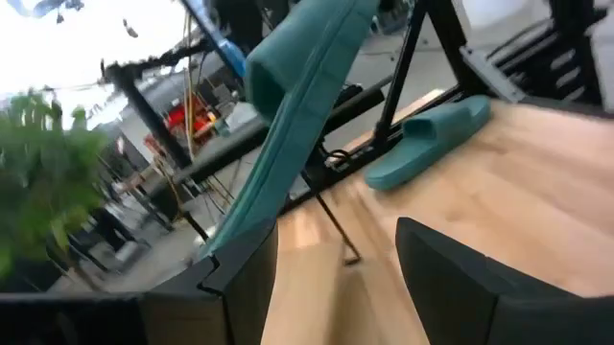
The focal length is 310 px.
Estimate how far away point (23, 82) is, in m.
3.047
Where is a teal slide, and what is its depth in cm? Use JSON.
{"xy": [439, 128], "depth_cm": 50.5}
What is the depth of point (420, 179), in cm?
50.6
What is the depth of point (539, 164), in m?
0.388
